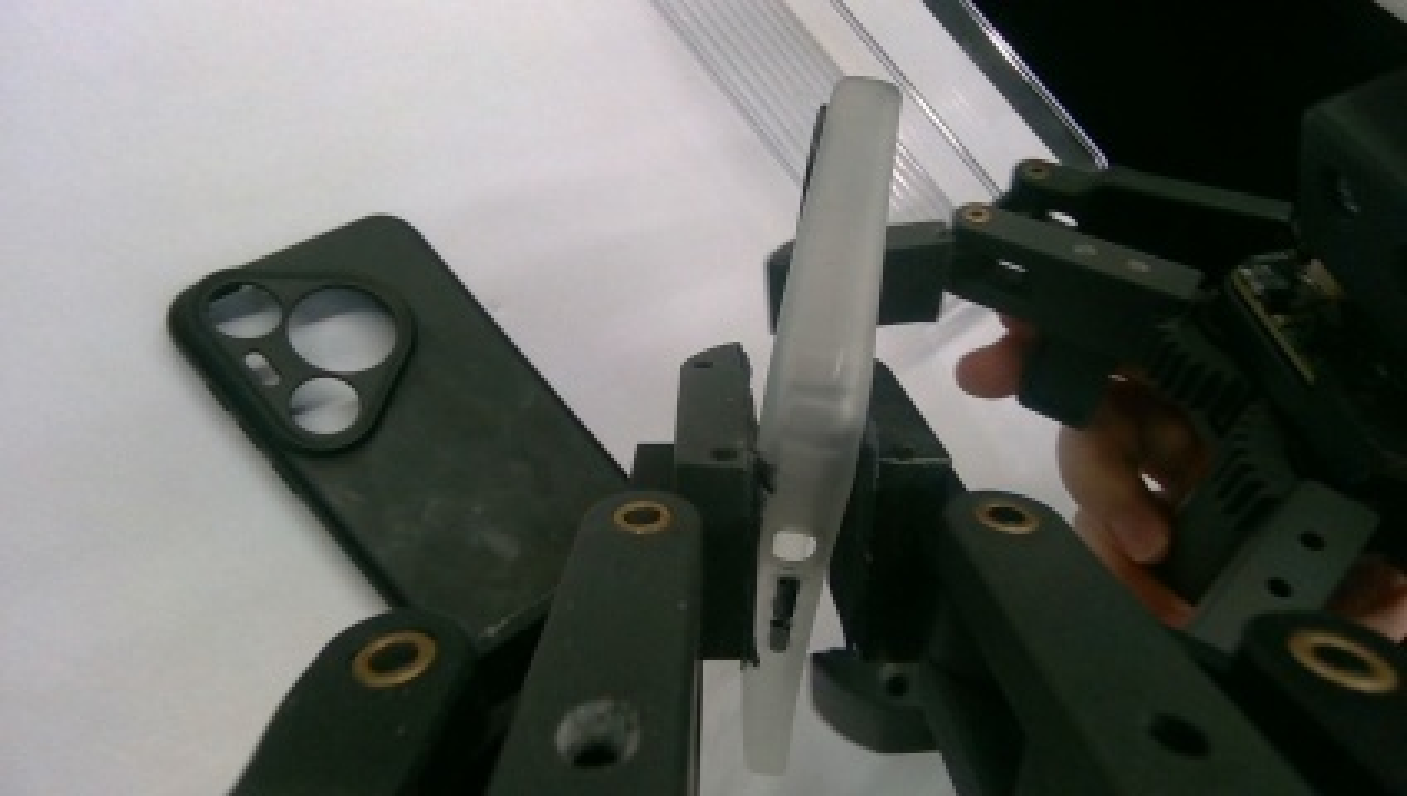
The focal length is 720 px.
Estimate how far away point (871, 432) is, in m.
0.084
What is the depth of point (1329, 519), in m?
0.118
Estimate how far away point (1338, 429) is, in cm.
12.4
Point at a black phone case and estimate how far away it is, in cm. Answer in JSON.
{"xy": [452, 489], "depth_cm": 20.5}
